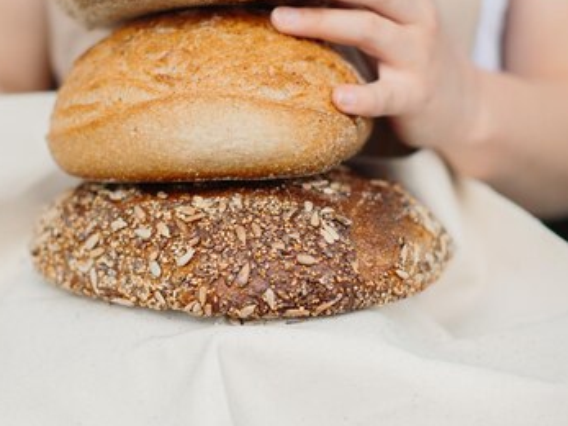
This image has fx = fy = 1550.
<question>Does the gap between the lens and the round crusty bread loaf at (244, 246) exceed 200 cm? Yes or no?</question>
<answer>No.</answer>
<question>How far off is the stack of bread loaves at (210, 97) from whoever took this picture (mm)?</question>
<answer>Around 850 mm.</answer>
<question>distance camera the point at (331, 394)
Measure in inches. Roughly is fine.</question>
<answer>Depth: 33 in.</answer>
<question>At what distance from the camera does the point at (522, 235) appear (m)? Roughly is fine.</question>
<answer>Approximately 0.98 m.</answer>
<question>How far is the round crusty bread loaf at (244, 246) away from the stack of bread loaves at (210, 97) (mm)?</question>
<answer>I get 86 mm.</answer>
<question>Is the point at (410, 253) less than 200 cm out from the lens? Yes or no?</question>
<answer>Yes.</answer>
